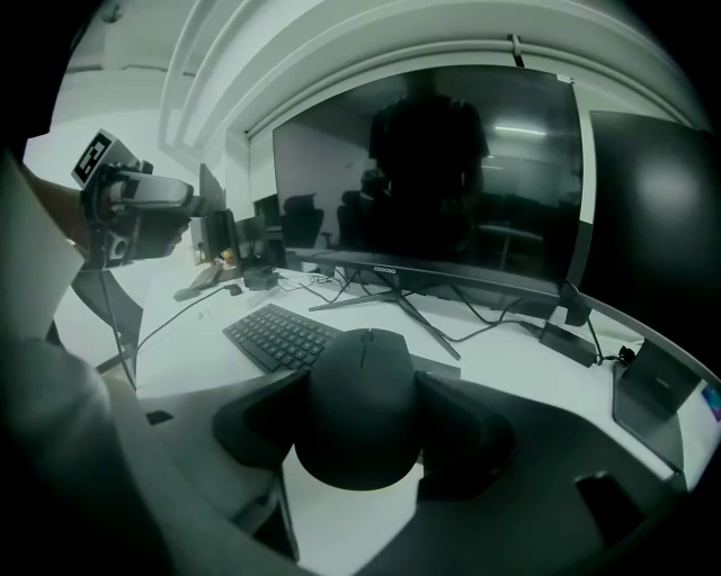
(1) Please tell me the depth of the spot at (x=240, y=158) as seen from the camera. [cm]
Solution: Roughly 100.5cm from the viewpoint.
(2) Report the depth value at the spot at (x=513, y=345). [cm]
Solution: 25.0cm, roughly.
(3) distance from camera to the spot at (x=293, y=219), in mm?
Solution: 397mm, roughly.
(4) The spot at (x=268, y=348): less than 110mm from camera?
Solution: No
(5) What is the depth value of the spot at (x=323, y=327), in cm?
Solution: That's 30.4cm.
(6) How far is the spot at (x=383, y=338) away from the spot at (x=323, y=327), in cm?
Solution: It comes to 20.2cm.
